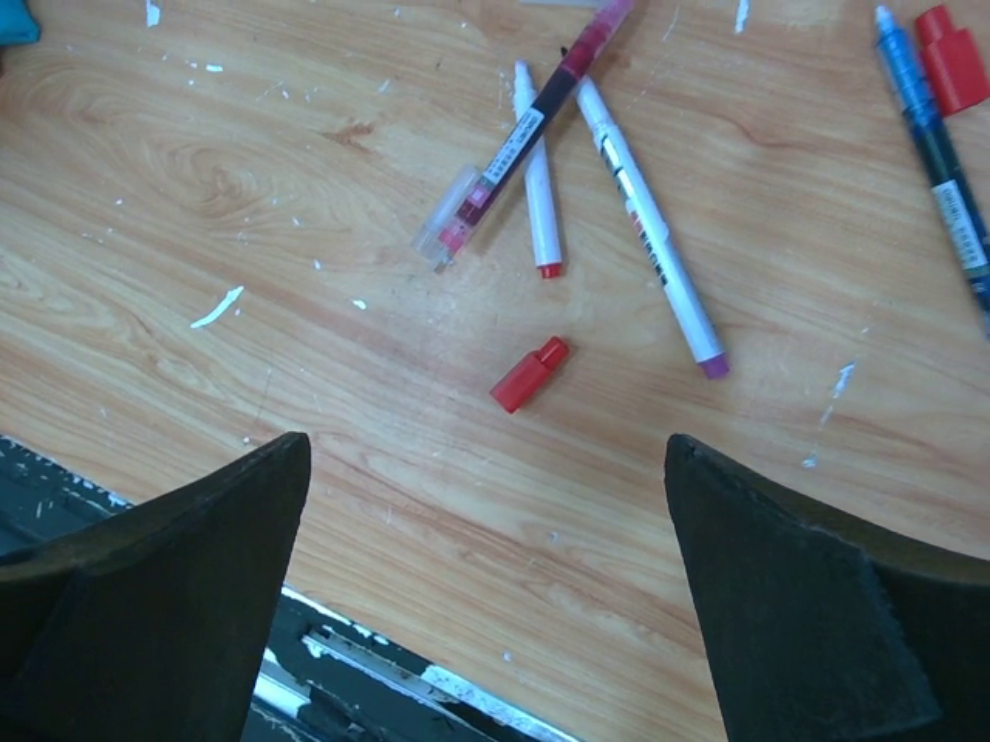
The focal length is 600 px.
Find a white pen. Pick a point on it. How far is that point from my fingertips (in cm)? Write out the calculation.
Where the fingertips would meet: pixel (464, 446), depth ~ 14.9 cm
White pen: pixel (647, 220), depth ~ 21.8 cm
Ahead = object depth - fingertip depth = 21.8 - 14.9 = 6.9 cm
Right of the fingertips ~ 6.3 cm
Down from the fingertips ~ -7.3 cm
Distance = sqrt(ahead**2 + right**2 + down**2) = sqrt(6.9**2 + 6.3**2 + (-7.3)**2) = 11.9 cm
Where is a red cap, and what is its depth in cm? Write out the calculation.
Position in the image: (537, 364)
Opposite edges: (500, 404), (562, 341)
Apparent size = sqrt((562 - 500)**2 + (404 - 341)**2) = 88 px
Actual size ~ 3.4 cm
Distance = focal length * actual size / apparent size = 600 * 3.4 / 88 = 23.2 cm
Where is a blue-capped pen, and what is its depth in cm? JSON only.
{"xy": [956, 204], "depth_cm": 19.5}
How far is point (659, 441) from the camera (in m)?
0.234
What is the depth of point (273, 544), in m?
0.125
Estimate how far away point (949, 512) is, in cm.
21.2
